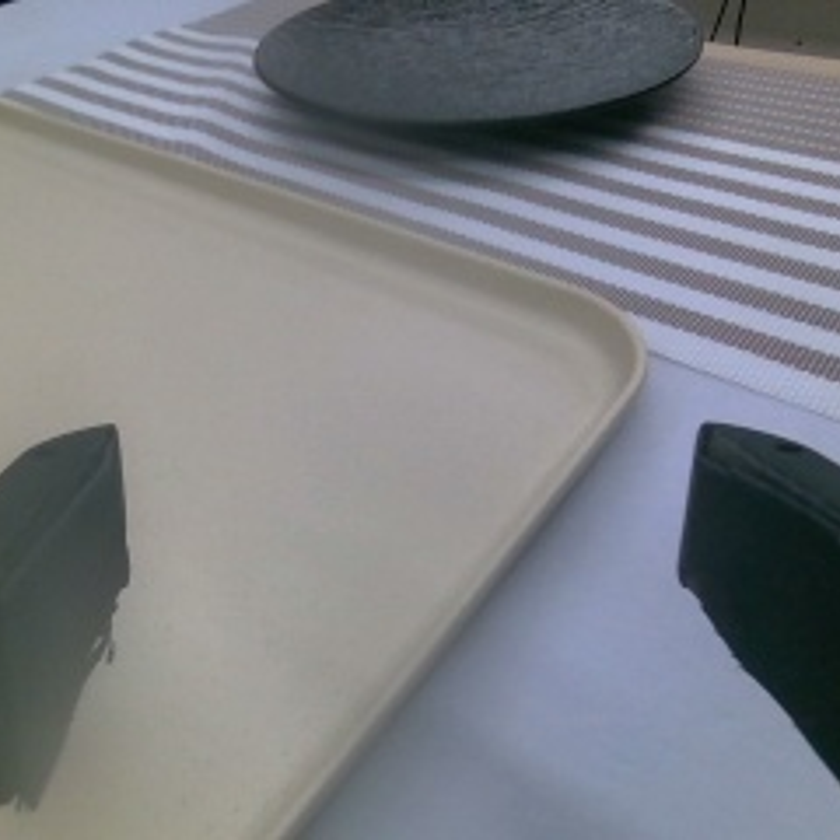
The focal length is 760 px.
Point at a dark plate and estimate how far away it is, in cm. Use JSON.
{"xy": [404, 61], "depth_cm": 38.5}
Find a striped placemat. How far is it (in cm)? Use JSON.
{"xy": [771, 204], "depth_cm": 26.8}
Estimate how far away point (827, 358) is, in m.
0.20
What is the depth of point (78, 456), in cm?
8.4
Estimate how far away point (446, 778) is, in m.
0.13
